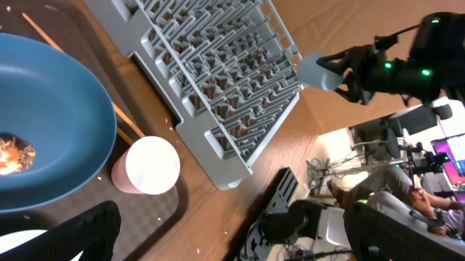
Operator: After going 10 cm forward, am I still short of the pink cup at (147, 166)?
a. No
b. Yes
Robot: b
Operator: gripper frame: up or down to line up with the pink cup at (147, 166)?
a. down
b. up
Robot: a
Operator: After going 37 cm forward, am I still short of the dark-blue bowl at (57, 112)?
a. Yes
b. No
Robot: b
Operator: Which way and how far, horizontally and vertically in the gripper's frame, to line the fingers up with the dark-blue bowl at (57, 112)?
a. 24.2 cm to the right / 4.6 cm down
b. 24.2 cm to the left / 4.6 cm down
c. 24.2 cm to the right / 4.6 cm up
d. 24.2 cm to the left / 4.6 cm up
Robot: b
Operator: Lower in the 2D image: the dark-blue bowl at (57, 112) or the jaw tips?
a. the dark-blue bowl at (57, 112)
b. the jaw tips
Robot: b
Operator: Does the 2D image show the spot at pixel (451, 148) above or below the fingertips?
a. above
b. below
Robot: a
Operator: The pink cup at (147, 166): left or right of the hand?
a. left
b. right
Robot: a
